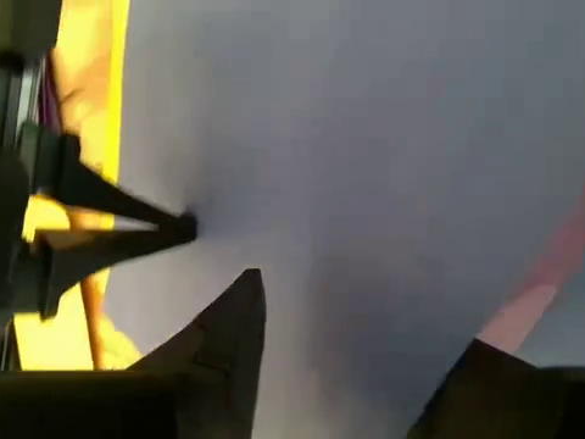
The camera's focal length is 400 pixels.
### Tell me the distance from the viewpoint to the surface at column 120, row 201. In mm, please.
171

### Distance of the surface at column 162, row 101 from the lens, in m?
0.201

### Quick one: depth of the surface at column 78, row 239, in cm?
16.8

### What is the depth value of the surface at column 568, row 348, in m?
0.108

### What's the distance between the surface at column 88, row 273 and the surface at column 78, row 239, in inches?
0.6

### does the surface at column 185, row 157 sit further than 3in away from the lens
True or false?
True

